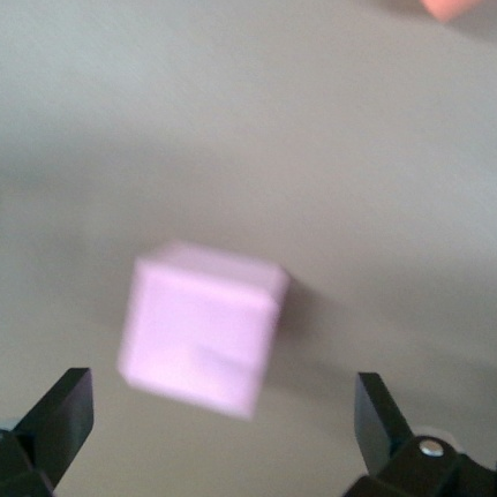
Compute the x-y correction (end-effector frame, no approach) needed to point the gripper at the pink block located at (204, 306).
0.011 metres to the left and 0.023 metres up
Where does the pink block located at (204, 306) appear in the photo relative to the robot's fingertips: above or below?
above
